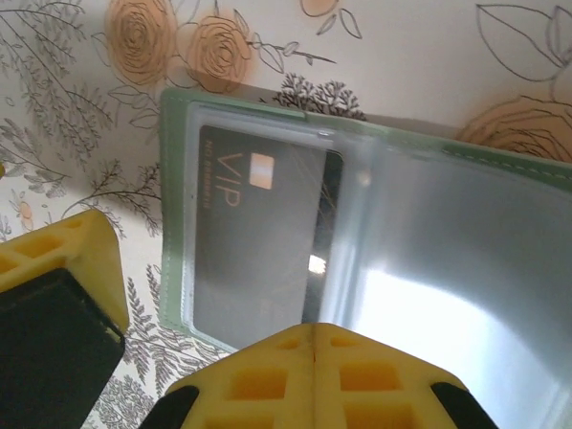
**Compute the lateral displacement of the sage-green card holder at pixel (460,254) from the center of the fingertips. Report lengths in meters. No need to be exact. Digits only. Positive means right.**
0.04

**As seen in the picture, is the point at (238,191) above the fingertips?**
yes

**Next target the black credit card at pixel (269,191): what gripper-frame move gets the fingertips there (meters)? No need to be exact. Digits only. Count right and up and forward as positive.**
(-0.02, 0.02, 0.05)

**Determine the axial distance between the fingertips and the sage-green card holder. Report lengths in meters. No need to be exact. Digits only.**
0.02

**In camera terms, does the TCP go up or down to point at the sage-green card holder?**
up

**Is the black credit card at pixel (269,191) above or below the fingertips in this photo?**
above

